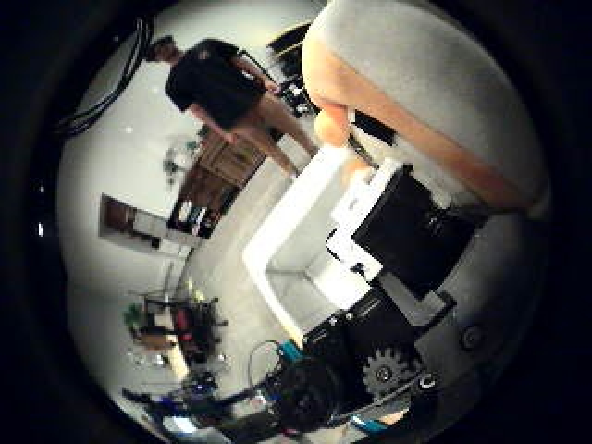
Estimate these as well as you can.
the point at (256, 324) camera range: 4.1ft
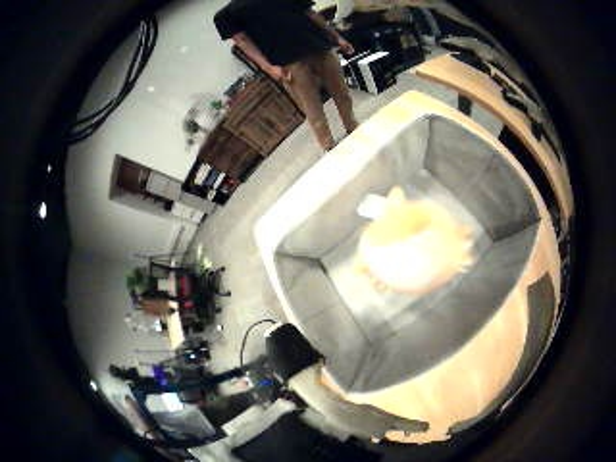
the point at (335, 245) camera range: 1.0ft
